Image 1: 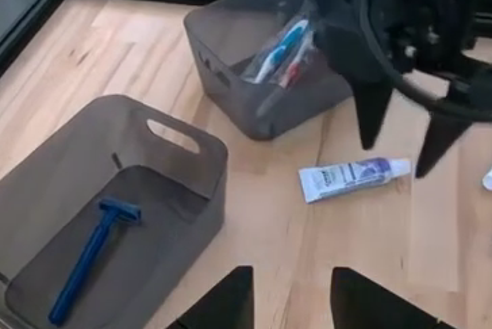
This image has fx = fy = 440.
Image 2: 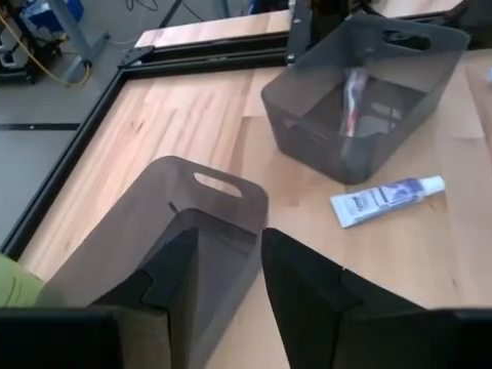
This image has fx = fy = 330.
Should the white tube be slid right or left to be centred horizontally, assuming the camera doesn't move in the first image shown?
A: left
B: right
A
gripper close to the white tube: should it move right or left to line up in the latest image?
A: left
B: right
B
